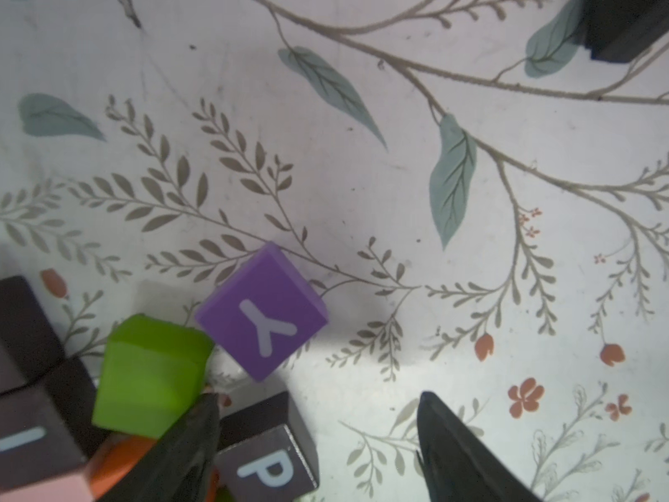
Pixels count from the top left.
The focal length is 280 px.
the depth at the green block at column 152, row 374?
About 86 mm

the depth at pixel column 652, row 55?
About 98 mm

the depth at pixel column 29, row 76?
About 81 mm

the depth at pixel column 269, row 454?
About 92 mm

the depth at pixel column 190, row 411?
About 81 mm

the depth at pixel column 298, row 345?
About 91 mm

